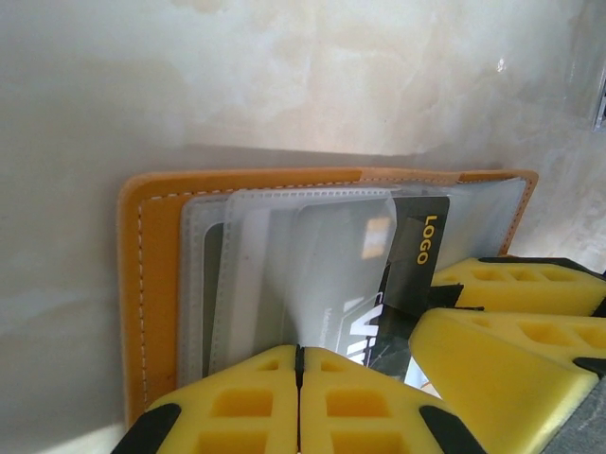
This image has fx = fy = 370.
Q1. Identify the one closer to the camera: the spot at <170, 24> or the spot at <481, 439>.
A1. The spot at <170, 24>.

Q2. Judging from the image, how far is the spot at <452, 56> from the spot at <540, 41>?
A2. 5.2 centimetres.

Q3. Give me the depth of the spot at <540, 41>.
A3. 13.0 centimetres.

Q4. Need the farther of the spot at <545, 340> and the spot at <18, 405> from the camera.
A4. The spot at <545, 340>.

Q5. I'd like the distance from the camera to the spot at <475, 66>.
A5. 11.4 centimetres.

Q6. Please tell me the depth of the spot at <452, 56> as seen from the camera.
A6. 10.5 centimetres.

